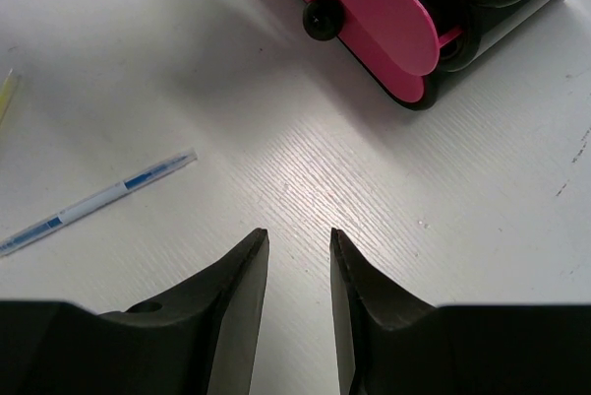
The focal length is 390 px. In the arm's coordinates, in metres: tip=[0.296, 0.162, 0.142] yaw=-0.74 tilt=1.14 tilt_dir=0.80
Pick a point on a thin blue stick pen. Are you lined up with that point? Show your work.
Thin blue stick pen: at (158, 170)
Going straight down, the gripper lands at: (291, 263)
Error right in the picture ≈ -0.098 m
Error up in the picture ≈ 0.065 m
Picture right, in the arm's axes = (cos(yaw), sin(yaw)) = (cos(-0.74), sin(-0.74)) = (0.738, -0.674)
Picture up, in the arm's axes = (-sin(yaw), cos(yaw)) = (0.674, 0.738)
Move = error right * picture right + error up * picture up = -0.098 * (0.738, -0.674) + 0.065 * (0.674, 0.738) = (-0.029, 0.114) m
New position = tip + move = (0.296, 0.162) + (-0.029, 0.114) = (0.267, 0.276) m
Length of the move = sqrt((-0.029)^2 + 0.114^2) = 0.118 m
Lined up (within 0.02 m)? 0.118 >= 0.02, so no
